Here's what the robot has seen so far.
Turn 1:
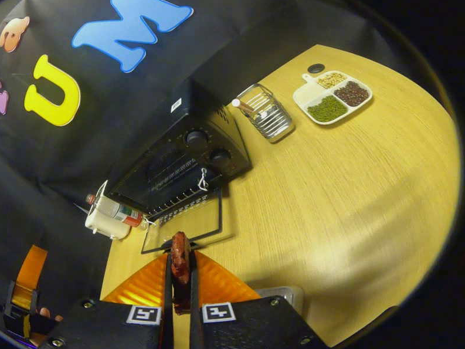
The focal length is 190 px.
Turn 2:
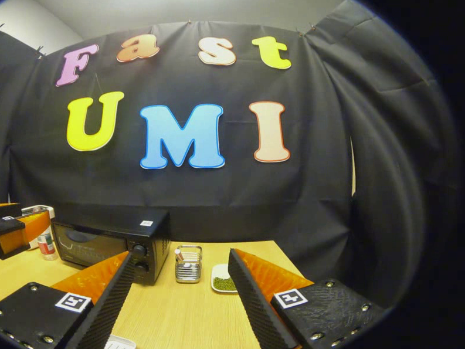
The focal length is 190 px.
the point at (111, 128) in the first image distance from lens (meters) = 0.591
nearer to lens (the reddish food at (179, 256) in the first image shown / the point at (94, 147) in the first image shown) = reddish food at (179, 256) in the first image shown
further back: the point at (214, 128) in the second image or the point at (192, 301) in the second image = point at (214, 128) in the second image
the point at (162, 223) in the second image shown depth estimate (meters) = 0.488
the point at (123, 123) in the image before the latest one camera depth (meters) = 0.587
